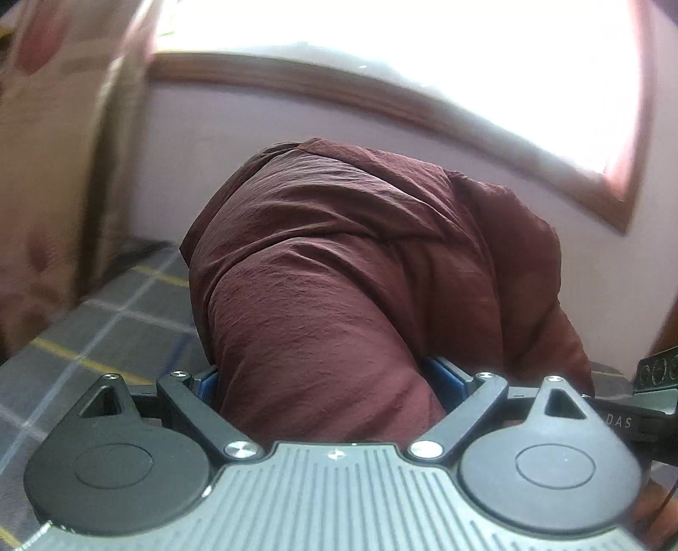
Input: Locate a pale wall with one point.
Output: <203, 148>
